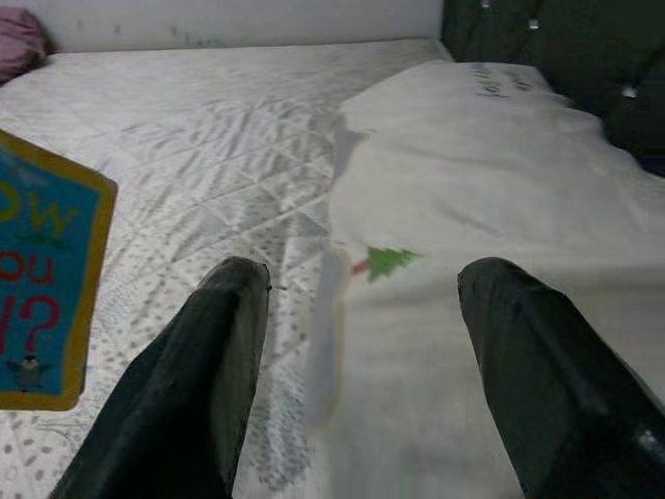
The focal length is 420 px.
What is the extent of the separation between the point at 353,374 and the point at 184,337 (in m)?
0.232

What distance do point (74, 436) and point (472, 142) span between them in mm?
420

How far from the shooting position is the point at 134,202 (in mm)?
640

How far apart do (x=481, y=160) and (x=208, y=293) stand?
1.032ft

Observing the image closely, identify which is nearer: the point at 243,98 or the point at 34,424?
the point at 34,424

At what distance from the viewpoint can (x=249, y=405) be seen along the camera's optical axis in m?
0.087

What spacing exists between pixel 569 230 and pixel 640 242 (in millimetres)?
39

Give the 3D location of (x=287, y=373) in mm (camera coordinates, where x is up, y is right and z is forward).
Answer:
(-120, -42, 398)

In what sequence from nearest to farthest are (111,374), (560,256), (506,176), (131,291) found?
(560,256), (506,176), (111,374), (131,291)

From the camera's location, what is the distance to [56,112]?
0.958 meters

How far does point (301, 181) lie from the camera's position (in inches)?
26.37

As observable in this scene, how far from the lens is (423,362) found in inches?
10.59

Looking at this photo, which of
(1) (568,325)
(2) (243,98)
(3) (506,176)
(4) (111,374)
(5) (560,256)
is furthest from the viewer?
(2) (243,98)

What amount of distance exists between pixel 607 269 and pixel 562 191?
0.082 meters

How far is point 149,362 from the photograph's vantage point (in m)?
0.063

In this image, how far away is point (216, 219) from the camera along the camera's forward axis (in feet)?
1.951

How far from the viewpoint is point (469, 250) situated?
28.3cm

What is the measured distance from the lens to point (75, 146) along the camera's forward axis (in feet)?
2.662

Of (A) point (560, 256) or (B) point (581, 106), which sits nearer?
(A) point (560, 256)

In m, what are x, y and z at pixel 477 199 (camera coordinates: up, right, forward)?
(0.035, 0.108, 0.315)

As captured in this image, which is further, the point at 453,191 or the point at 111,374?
the point at 111,374

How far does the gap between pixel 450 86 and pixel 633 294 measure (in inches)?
12.60

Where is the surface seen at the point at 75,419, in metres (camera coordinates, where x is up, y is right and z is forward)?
(-0.150, -0.222, 0.366)
